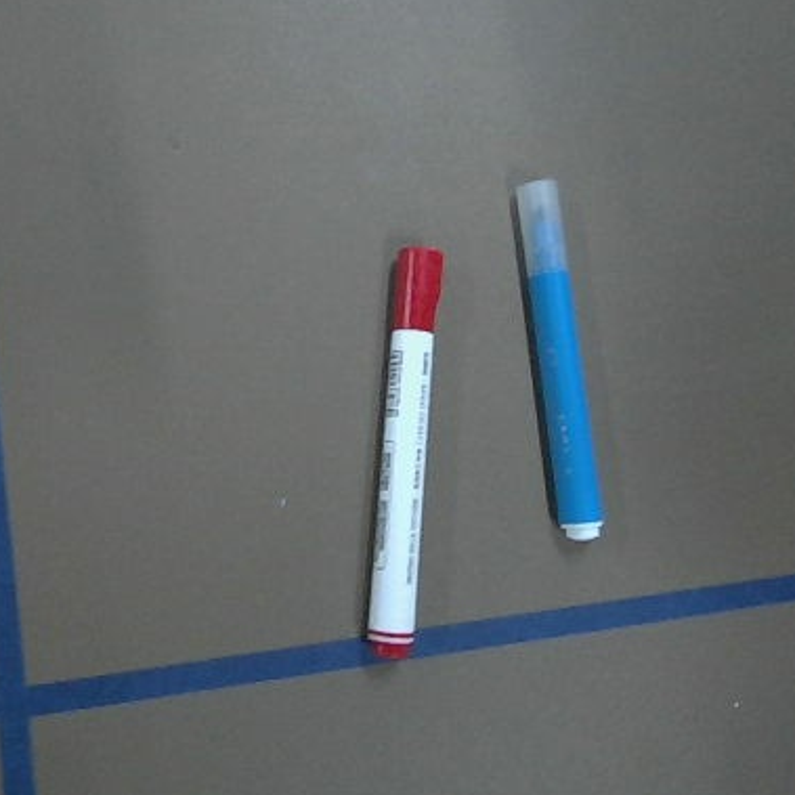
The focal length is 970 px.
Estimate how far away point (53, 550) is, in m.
0.325
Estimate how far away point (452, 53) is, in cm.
37.9
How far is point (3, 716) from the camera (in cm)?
31.5
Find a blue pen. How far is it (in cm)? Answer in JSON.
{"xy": [535, 198], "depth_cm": 36.5}
